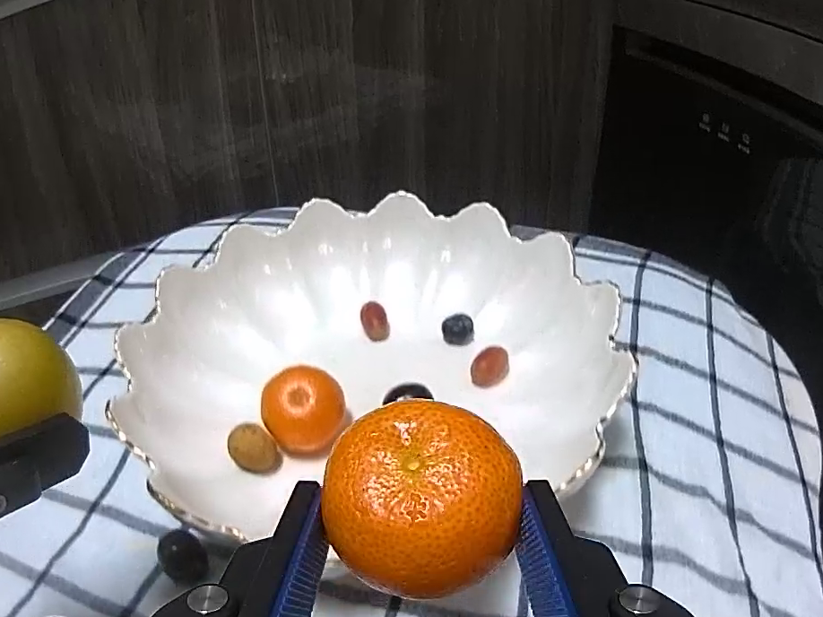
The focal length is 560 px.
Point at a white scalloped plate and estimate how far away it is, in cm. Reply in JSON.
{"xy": [276, 299], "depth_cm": 37.9}
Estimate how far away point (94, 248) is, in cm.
56.8
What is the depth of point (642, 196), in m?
0.590
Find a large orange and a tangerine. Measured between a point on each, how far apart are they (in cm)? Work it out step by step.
Large orange: at (420, 482), depth ~ 10.3 cm
Tangerine: at (301, 405), depth ~ 28.2 cm
Difference across the image ~ 6.2 cm
Depth difference = 28.2 - 10.3 = 17.9 cm
Distance = sqrt(difference across the image**2 + depth difference**2) = sqrt(6.2**2 + 17.9**2) = 18.9 cm
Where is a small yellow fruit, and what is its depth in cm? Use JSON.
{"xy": [7, 377], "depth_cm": 11.8}
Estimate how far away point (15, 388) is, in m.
0.119
